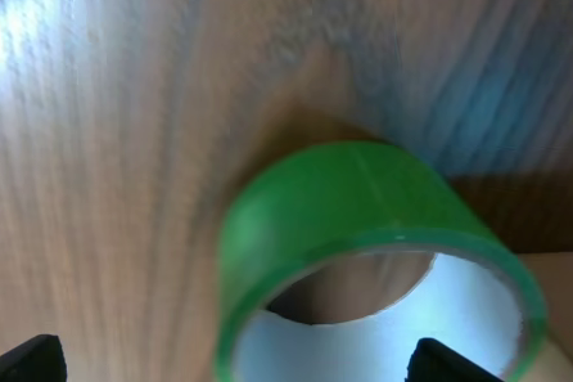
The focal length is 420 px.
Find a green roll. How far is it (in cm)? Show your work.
Pixel: (359, 212)
Opposite edges: (220, 292), (541, 292)
Size in pixels = 541 − 220 = 321 px
Real size ≈ 8.8 cm
Distance = focal length × real size / size in pixels = 420 × 8.8 / 321 = 11.5 cm
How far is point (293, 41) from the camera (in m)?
0.12
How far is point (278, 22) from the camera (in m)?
0.12
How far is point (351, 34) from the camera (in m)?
0.12
